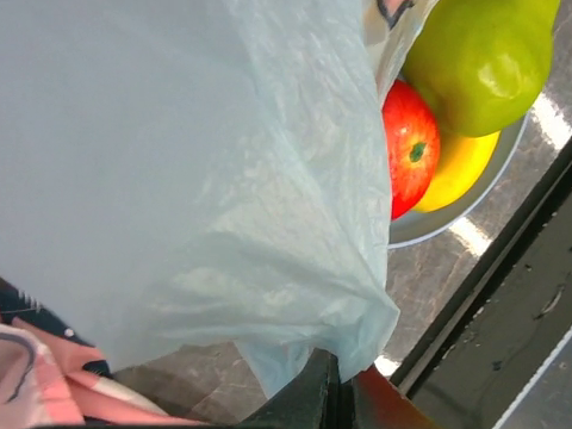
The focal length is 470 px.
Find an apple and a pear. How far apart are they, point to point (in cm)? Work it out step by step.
Apple: at (410, 145), depth ≈ 21.6 cm
Pear: at (483, 56), depth ≈ 20.3 cm
Difference in the image plane ≈ 4.7 cm
Depth difference = 21.6 − 20.3 = 1.3 cm
Total distance = √(difference in the image plane² + depth difference²) = √(4.7² + 1.3²) = 4.9 cm
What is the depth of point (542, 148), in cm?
35.6
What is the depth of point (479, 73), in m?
0.207
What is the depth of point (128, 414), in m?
0.255
